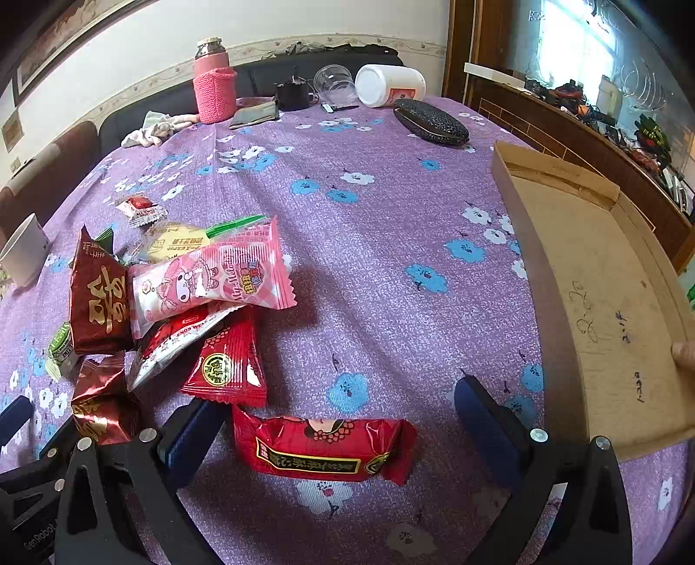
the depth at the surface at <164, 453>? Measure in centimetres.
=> 5.5 centimeters
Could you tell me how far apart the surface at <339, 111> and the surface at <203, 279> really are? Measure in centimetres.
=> 40.1 centimeters
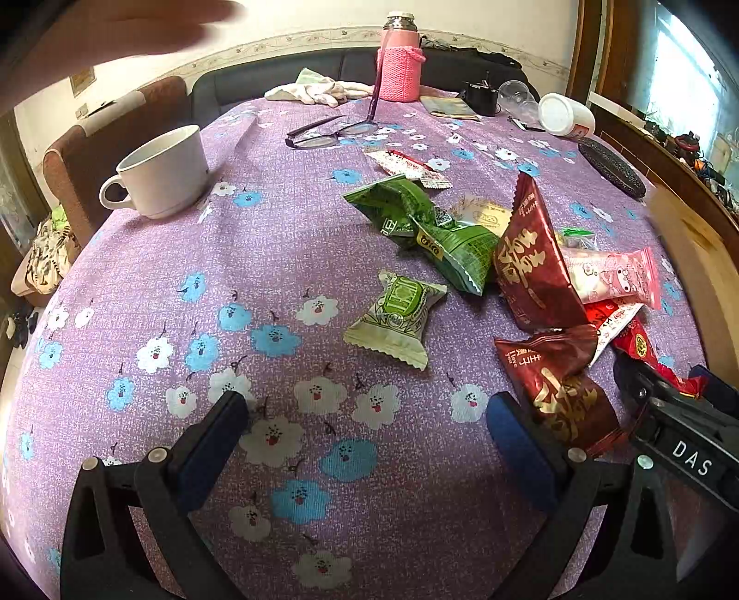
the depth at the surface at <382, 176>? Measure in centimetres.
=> 22.4 centimeters
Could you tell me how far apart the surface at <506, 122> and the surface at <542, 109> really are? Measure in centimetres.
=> 10.0 centimeters
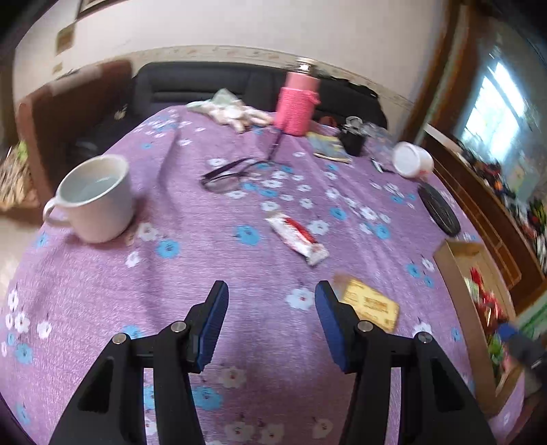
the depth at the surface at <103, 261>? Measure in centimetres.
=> 15.6 centimeters
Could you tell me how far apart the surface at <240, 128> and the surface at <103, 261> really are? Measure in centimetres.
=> 35.1 centimeters
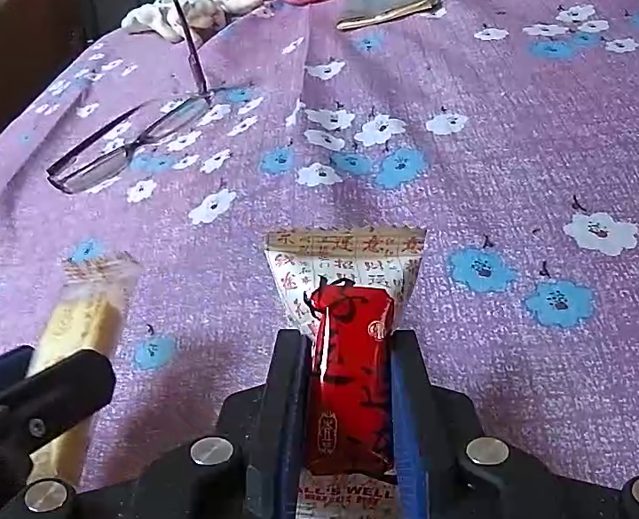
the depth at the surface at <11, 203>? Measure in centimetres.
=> 36.7 centimeters
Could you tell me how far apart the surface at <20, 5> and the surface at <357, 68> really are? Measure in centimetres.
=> 148.9 centimeters
